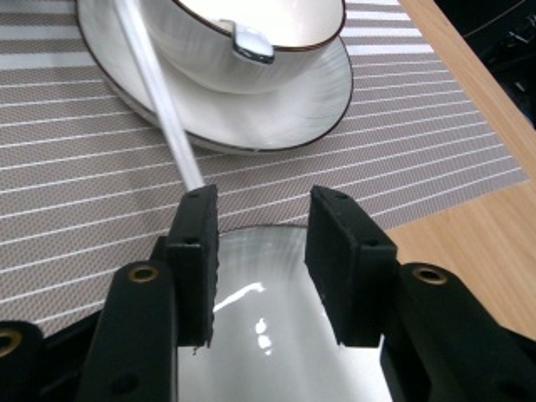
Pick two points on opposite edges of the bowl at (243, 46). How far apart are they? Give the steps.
True span ≈ 8.7 cm
Edge pixels: (156, 46), (325, 46)
Apparent span = 325 − 156 = 169 px
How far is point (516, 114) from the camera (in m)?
0.366
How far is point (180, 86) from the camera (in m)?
0.225
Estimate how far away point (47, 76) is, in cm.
20.7
